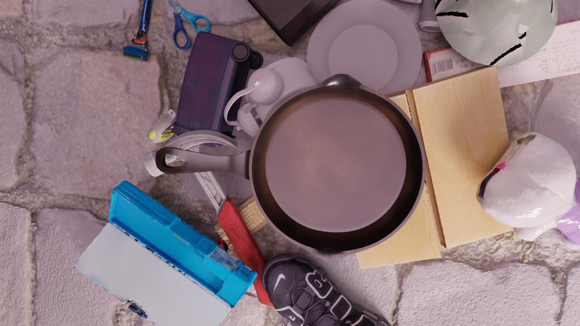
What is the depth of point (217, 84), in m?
0.593
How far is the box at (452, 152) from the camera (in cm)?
60.9
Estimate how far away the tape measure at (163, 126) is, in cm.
66.7
